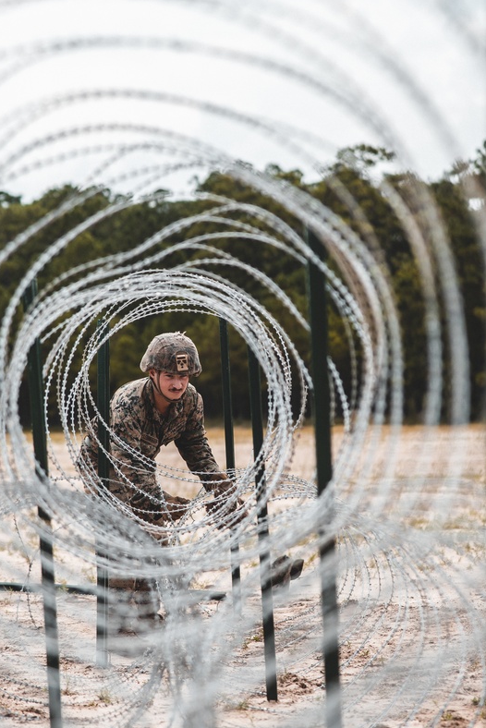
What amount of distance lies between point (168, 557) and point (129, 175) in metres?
1.48

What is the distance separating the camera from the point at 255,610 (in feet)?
11.4

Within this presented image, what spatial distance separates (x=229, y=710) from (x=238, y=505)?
133 centimetres

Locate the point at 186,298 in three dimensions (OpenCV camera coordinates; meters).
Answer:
(-0.30, -0.34, 5.82)

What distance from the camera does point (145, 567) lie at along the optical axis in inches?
159

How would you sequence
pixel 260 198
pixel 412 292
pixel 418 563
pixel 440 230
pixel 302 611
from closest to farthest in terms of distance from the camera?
pixel 440 230, pixel 418 563, pixel 302 611, pixel 260 198, pixel 412 292

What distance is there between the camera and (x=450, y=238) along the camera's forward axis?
2723 centimetres

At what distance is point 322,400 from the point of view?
392 cm

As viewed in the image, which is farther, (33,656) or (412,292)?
(412,292)

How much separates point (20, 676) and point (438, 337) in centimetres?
430

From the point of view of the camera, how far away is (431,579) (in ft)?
11.9

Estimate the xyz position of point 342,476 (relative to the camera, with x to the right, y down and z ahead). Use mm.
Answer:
(273, 310, 3057)

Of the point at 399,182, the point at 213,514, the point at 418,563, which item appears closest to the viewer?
the point at 418,563

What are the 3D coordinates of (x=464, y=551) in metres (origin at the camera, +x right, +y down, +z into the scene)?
(1.88, 1.59, 9.47)

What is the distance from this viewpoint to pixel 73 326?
484 centimetres

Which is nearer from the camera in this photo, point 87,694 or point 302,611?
point 87,694

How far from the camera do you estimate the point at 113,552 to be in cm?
426

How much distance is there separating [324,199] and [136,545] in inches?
852

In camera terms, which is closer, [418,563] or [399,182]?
[418,563]

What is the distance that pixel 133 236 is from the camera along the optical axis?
3802cm

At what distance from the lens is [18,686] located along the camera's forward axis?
18.7 ft

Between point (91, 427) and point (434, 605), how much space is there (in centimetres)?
306

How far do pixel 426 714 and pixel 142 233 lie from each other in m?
32.4
